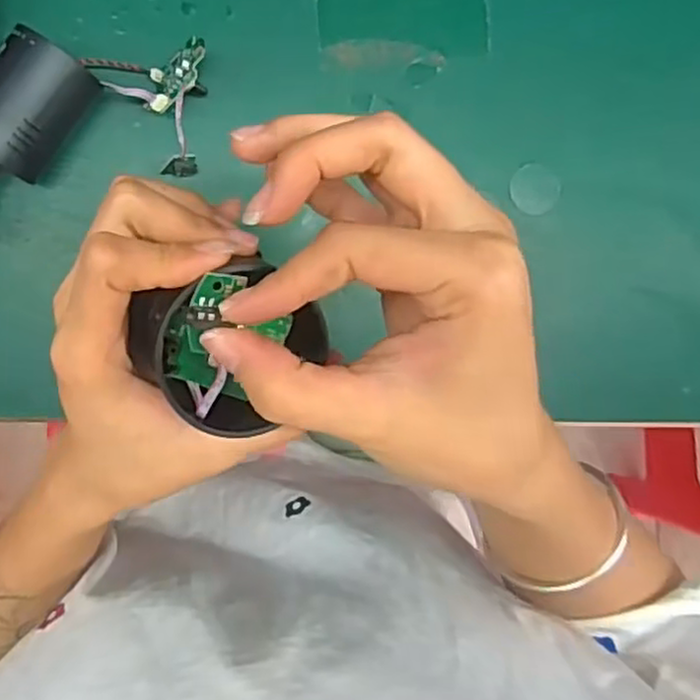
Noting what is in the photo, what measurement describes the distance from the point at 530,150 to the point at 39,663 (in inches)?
14.10

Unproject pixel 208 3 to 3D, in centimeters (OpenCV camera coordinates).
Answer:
(-8.1, -20.0, 38.4)

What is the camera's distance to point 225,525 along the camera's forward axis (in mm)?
407

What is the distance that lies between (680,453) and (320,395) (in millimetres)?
1084

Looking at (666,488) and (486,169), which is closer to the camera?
(486,169)

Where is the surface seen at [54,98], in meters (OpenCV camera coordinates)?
(-0.147, -0.126, 0.329)

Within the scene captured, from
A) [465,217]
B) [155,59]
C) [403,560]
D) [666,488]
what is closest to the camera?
[465,217]

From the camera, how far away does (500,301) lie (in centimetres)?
19.8

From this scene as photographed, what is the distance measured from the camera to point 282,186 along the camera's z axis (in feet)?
0.647

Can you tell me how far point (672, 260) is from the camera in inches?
18.31

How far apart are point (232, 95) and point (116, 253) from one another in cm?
23.1

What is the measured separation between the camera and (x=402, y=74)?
0.414 metres

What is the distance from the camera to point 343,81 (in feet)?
1.334

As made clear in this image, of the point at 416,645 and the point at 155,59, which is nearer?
the point at 416,645

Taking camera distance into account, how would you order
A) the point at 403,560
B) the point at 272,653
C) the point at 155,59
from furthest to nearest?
1. the point at 155,59
2. the point at 403,560
3. the point at 272,653

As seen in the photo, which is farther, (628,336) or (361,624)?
(628,336)

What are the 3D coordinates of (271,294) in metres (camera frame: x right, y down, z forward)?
(-0.023, -0.017, 0.203)

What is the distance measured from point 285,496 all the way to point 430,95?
0.240 m

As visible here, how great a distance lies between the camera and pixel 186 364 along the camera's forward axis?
23.3cm

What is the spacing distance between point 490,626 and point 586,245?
0.786 feet

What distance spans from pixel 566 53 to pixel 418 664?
1.117 feet

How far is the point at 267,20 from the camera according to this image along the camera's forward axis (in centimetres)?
39.3

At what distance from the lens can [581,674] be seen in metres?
0.300
